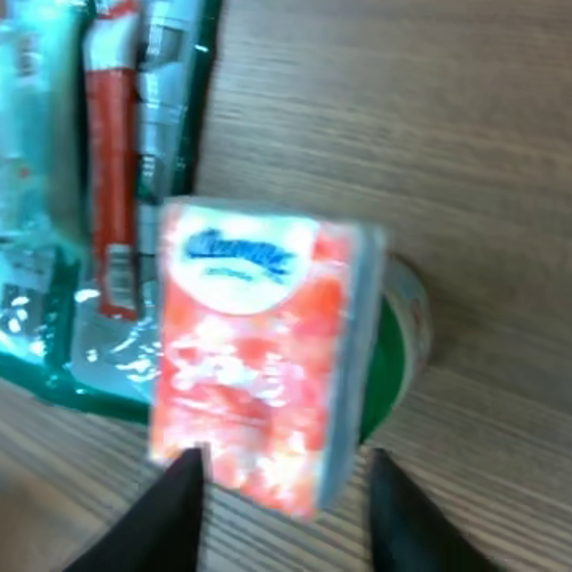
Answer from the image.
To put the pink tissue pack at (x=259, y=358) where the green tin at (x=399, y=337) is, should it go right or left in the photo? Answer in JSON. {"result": "right"}
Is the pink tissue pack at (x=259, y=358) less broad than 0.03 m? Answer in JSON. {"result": false}
